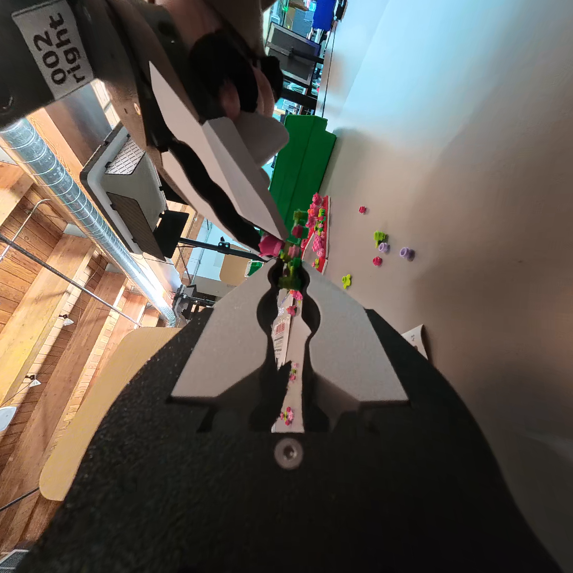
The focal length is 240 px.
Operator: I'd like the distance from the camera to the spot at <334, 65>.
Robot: 83.5 centimeters.
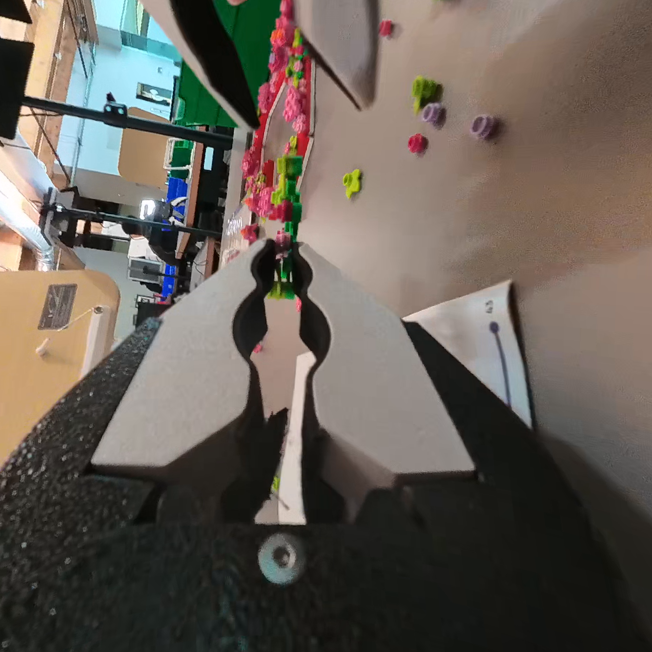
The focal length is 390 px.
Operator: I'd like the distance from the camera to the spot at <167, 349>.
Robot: 8.4 centimeters.
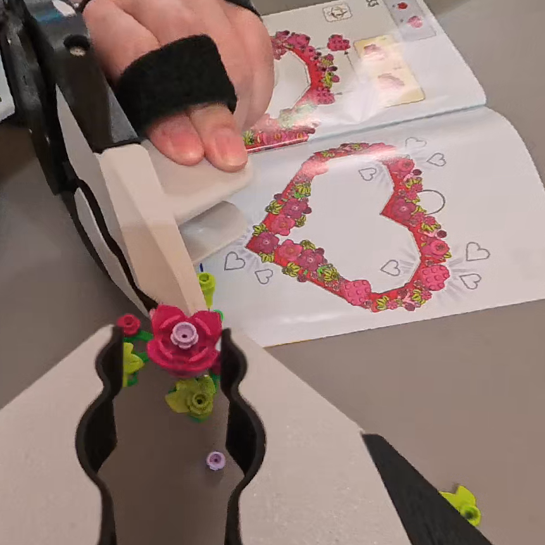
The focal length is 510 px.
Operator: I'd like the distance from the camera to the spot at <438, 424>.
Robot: 21.3 centimeters.
